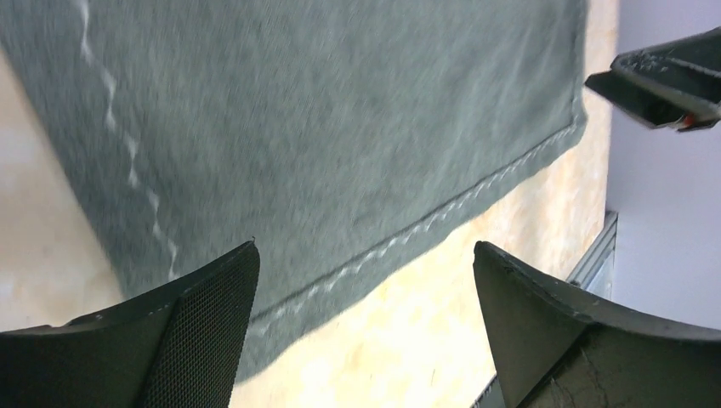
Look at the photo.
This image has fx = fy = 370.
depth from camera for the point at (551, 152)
41.8 centimetres.

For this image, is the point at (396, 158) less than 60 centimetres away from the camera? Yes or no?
Yes.

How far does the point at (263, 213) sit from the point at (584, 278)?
59.1 centimetres.

